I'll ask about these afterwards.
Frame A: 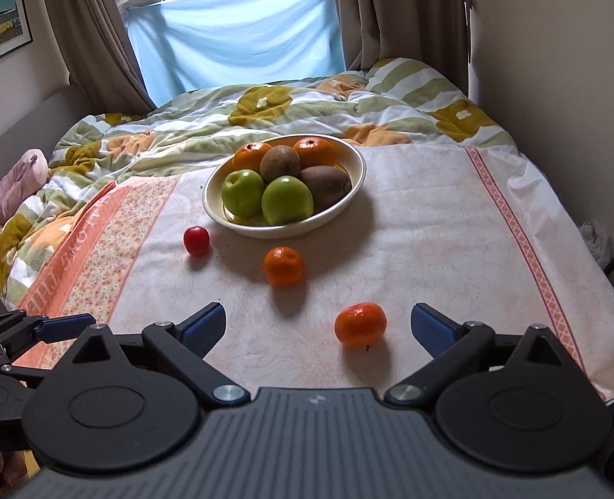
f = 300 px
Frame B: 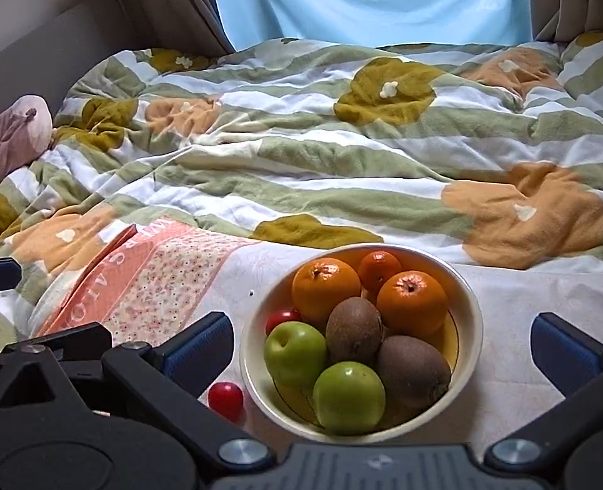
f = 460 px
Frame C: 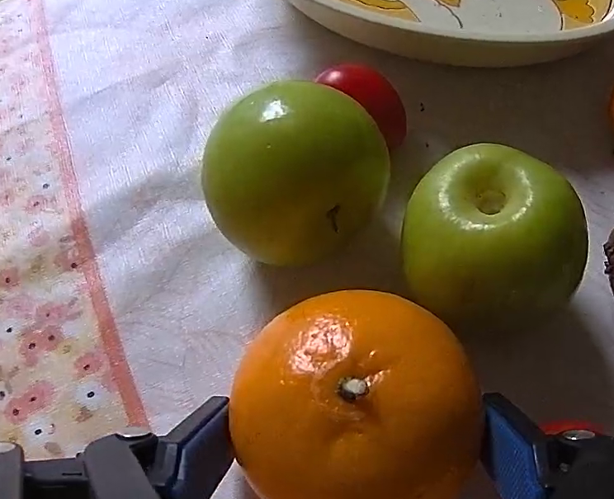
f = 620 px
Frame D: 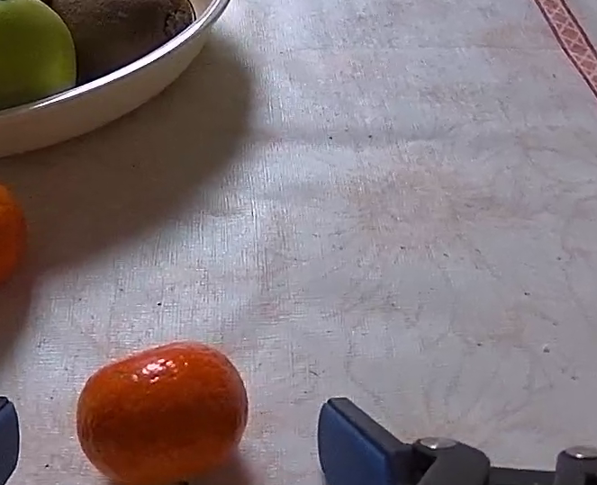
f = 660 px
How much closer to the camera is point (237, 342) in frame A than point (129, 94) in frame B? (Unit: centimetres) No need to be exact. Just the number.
114
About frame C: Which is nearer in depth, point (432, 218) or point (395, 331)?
point (395, 331)
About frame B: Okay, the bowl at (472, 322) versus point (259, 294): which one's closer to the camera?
bowl at (472, 322)
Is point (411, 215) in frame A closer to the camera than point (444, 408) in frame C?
no
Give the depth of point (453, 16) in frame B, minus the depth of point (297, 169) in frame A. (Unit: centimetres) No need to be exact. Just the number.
103
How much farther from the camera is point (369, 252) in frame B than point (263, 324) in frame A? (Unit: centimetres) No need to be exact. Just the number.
18
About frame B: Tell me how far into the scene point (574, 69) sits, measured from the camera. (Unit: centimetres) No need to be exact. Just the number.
97
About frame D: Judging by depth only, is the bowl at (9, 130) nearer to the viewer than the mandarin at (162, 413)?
no
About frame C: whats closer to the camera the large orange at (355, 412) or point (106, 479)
point (106, 479)
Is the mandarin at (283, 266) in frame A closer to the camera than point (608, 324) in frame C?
no
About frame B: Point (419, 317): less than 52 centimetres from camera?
yes
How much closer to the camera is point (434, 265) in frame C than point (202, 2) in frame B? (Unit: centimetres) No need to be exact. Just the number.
139
